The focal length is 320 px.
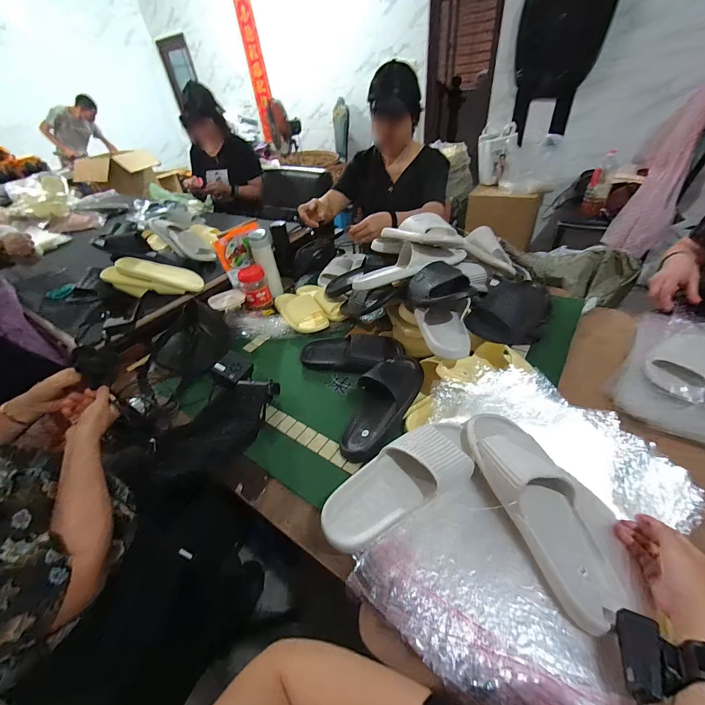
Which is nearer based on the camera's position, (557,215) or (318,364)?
(318,364)

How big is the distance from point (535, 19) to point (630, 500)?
2.211 m

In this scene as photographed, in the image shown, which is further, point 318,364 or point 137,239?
point 137,239

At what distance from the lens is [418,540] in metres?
0.446

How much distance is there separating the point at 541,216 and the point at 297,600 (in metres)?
2.424

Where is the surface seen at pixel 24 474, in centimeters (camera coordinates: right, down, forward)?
(-51.4, 19.0, 49.2)

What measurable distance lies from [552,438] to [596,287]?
771mm

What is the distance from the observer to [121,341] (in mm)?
862

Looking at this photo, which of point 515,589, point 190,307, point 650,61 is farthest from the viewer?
point 650,61

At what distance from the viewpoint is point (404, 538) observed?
1.473 feet

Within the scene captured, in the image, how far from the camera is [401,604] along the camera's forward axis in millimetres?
397

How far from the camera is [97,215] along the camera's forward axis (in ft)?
5.394

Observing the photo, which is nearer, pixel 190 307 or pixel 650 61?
pixel 190 307

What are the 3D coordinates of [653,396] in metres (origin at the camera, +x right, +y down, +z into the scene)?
(0.582, 0.084, 0.614)

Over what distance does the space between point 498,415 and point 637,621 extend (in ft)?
0.941

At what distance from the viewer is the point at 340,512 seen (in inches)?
17.99

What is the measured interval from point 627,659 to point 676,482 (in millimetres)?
267

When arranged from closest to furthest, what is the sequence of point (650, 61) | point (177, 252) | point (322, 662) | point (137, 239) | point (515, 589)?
point (322, 662) → point (515, 589) → point (137, 239) → point (177, 252) → point (650, 61)

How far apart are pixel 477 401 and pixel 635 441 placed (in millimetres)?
236

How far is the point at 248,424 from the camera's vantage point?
2.254 ft

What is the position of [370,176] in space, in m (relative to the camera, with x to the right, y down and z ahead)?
(0.069, -0.691, 1.245)

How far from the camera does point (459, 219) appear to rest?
2.108 meters

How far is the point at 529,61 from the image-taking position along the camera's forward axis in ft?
5.477
